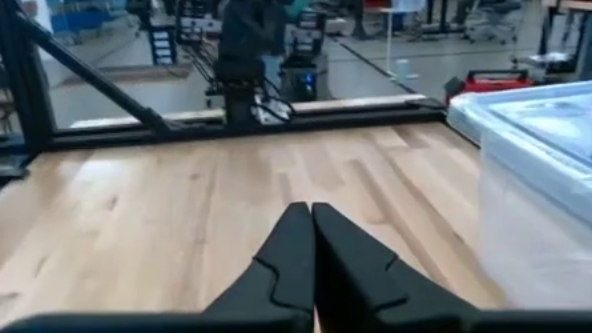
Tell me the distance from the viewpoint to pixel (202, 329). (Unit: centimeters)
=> Estimated at 3.5 cm.
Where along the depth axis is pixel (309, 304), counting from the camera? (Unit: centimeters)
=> Close to 6.1 cm.
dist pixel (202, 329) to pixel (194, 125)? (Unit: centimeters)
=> The distance is about 75.4 cm.
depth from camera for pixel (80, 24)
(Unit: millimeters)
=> I'd say 4177 mm.
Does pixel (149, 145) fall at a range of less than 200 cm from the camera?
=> yes
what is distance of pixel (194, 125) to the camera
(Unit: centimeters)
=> The camera is 76.3 cm from pixel (194, 125).
